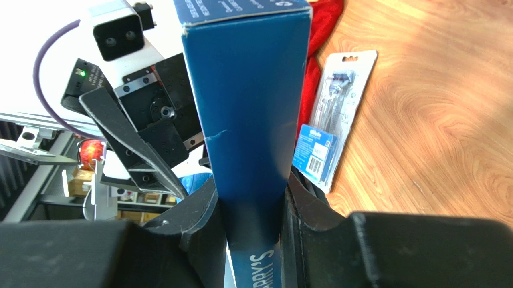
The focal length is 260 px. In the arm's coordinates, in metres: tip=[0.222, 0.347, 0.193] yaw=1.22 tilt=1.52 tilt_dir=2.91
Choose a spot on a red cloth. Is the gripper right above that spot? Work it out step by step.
Red cloth: pixel (328, 22)
Going straight down, the gripper lands at: (455, 210)
Error right in the image: about -0.054 m
Error up in the image: about 0.317 m
Image right, in the arm's axes = (cos(yaw), sin(yaw)) = (cos(1.22), sin(1.22)) = (0.344, 0.939)
Image up, in the arm's axes = (-sin(yaw), cos(yaw)) = (-0.939, 0.344)
Move = error right * image right + error up * image up = -0.054 * (0.344, 0.939) + 0.317 * (-0.939, 0.344) = (-0.316, 0.058) m
Goal = tip + move = (0.222, 0.347) + (-0.316, 0.058) = (-0.094, 0.405) m
Length of the move = sqrt((-0.316)^2 + 0.058^2) = 0.321 m
Lined up (within 0.02 m)? 0.321 >= 0.02, so no
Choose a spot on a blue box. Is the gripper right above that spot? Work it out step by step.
Blue box: pixel (246, 35)
Going straight down, the gripper lands at: (455, 210)
Error right in the image: about 0.090 m, ignoring height (the point only appears left of the landing spot because of the viewpoint)
Error up in the image: about -0.012 m, ignoring height (the point only appears above the landing spot because of the viewpoint)
Image right, in the arm's axes = (cos(yaw), sin(yaw)) = (cos(1.22), sin(1.22)) = (0.344, 0.939)
Image up, in the arm's axes = (-sin(yaw), cos(yaw)) = (-0.939, 0.344)
Move = error right * image right + error up * image up = 0.090 * (0.344, 0.939) + (-0.012) * (-0.939, 0.344) = (0.042, 0.080) m
Goal = tip + move = (0.222, 0.347) + (0.042, 0.080) = (0.264, 0.427) m
Length of the move = sqrt(0.042^2 + 0.080^2) = 0.090 m
Lined up (within 0.02 m)? 0.090 >= 0.02, so no
